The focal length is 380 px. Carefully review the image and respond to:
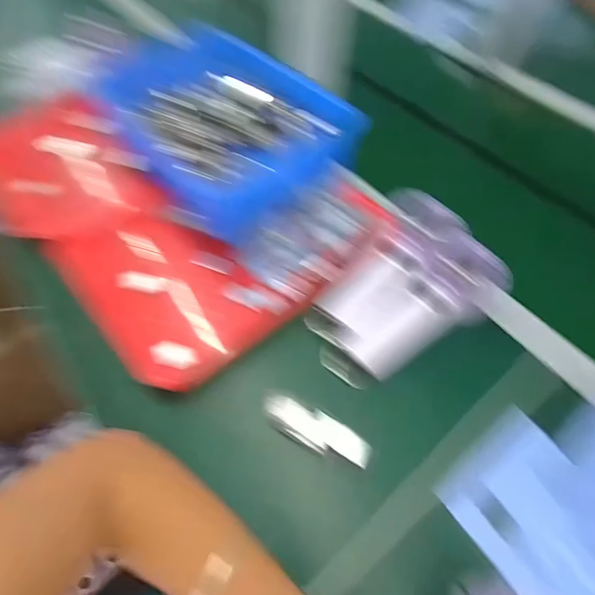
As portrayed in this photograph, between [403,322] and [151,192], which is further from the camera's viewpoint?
[151,192]

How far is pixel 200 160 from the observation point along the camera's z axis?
464 millimetres

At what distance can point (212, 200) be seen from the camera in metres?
0.47

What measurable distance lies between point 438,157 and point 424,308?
0.50m

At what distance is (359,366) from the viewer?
0.38 metres

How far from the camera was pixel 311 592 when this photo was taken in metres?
0.30

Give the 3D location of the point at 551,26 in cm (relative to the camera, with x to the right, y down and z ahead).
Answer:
(63.6, -67.7, 95.1)

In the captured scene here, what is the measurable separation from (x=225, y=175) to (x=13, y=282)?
49.1cm

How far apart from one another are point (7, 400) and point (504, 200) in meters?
0.99

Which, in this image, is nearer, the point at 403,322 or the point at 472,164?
the point at 403,322

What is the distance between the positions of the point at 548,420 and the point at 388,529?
191 millimetres

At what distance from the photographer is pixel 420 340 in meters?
0.38

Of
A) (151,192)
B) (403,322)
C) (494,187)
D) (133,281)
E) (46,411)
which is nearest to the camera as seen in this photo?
(403,322)

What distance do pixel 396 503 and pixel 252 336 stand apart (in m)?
0.21

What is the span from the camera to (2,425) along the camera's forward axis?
717 mm

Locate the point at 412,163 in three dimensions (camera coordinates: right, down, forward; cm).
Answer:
(23.9, -28.0, 79.3)

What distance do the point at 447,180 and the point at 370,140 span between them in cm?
18.2

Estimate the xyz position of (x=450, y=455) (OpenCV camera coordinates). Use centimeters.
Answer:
(14.1, 14.5, 35.0)

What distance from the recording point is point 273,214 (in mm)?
472

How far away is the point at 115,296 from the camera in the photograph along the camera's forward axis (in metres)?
0.42

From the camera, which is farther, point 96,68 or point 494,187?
point 494,187

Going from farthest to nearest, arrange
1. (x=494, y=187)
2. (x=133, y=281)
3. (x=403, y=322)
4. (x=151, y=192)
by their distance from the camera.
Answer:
1. (x=494, y=187)
2. (x=151, y=192)
3. (x=133, y=281)
4. (x=403, y=322)

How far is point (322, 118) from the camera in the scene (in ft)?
1.51
